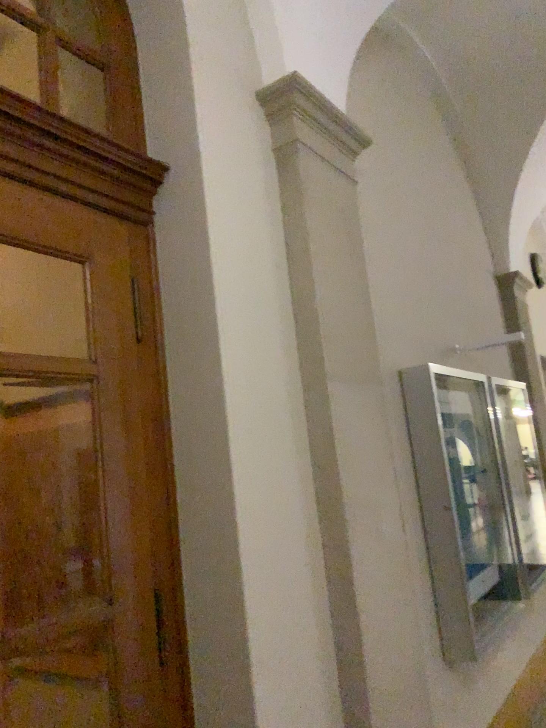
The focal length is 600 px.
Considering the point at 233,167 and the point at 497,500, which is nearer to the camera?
the point at 233,167

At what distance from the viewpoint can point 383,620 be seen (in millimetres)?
2334

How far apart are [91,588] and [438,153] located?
4.13 meters

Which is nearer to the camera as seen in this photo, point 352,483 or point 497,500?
point 352,483

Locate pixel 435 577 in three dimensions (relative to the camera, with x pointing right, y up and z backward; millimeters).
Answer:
(806, -1091, -2980)

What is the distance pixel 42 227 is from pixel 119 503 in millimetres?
846

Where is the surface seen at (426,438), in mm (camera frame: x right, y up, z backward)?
(808, -427, -3152)

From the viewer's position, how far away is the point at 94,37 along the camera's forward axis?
2402 mm

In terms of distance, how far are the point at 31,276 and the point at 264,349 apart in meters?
1.78

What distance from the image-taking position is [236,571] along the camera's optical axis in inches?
73.1

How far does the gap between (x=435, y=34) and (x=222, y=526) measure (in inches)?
160

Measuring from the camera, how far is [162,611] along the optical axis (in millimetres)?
1915

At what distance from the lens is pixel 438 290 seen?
4230 mm

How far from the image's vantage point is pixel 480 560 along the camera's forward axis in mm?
3736

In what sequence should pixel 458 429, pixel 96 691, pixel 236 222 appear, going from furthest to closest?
pixel 458 429 > pixel 96 691 > pixel 236 222

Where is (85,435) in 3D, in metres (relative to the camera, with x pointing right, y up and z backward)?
(-0.95, -0.40, -3.08)

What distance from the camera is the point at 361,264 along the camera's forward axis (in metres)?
2.84

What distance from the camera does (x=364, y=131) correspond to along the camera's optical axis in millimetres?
3590

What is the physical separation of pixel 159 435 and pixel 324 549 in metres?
0.75

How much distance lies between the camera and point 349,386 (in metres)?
2.46

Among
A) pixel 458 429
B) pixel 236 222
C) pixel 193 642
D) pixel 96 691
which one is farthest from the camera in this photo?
pixel 458 429

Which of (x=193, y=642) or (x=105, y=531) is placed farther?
(x=193, y=642)

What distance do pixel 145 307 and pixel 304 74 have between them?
1.31 metres
